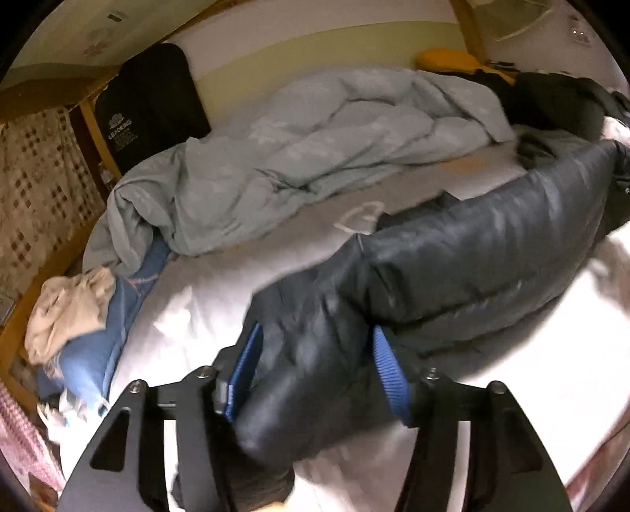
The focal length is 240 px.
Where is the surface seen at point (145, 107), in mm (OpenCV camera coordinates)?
(-720, -666, 684)

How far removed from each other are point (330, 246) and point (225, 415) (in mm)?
373

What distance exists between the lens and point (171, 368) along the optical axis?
29.6 centimetres

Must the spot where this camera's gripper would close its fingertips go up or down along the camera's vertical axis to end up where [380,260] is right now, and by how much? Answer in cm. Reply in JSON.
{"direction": "up", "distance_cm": 3.6}

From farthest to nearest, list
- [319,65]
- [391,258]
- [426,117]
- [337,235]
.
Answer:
[319,65]
[426,117]
[337,235]
[391,258]

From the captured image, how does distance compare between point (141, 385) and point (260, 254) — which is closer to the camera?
point (141, 385)

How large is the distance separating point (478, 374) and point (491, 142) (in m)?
0.73

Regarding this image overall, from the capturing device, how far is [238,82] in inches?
31.05

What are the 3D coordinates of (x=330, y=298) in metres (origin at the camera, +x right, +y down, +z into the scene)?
(0.008, 0.016, 0.113)

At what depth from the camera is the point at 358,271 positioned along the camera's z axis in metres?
0.12

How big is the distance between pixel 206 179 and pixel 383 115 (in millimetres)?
499

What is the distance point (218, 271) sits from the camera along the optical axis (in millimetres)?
470

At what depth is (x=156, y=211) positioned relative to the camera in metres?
0.54

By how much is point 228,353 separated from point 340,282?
6.0cm

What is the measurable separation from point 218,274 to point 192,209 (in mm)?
259

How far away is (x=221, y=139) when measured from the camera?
61.8 cm

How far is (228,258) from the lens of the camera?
1.640 feet

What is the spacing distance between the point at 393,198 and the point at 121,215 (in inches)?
25.23

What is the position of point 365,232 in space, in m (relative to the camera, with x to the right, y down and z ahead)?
(0.093, -0.054, 0.425)

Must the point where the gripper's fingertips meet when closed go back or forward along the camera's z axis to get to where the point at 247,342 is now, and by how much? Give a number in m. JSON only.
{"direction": "back", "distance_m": 0.037}

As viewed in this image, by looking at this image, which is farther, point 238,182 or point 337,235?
point 238,182

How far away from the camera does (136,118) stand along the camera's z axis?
69.6cm

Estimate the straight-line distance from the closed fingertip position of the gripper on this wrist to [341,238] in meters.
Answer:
0.32

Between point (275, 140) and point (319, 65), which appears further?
point (319, 65)

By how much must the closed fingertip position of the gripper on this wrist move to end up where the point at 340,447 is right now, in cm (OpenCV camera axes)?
(2.2, 11.9, 2.9)

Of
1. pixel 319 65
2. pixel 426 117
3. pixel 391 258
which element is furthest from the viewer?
pixel 319 65

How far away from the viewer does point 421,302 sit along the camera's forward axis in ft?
0.38
